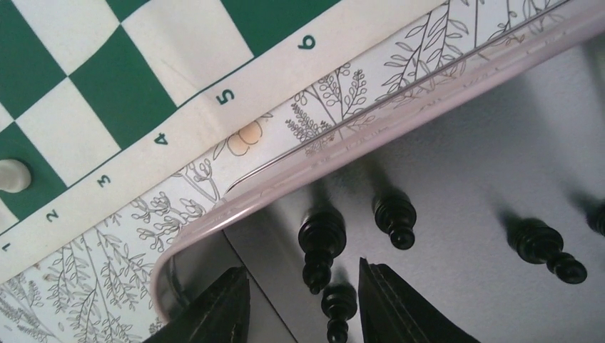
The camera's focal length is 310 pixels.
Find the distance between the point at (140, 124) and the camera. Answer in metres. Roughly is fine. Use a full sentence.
Seen from the camera, the point at (140, 124) lies at a depth of 0.13 m.

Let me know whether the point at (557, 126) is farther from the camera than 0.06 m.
yes

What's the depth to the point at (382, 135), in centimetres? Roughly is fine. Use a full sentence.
The z-distance from the camera to the point at (382, 135) is 6 cm.

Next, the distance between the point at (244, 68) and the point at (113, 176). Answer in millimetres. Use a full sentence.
In the real scene, the point at (244, 68) and the point at (113, 176) are separated by 80 mm, point to point.

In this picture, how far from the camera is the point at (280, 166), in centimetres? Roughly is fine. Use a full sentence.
The distance between the lens and the point at (280, 166) is 12 cm.

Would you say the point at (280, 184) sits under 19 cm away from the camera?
yes

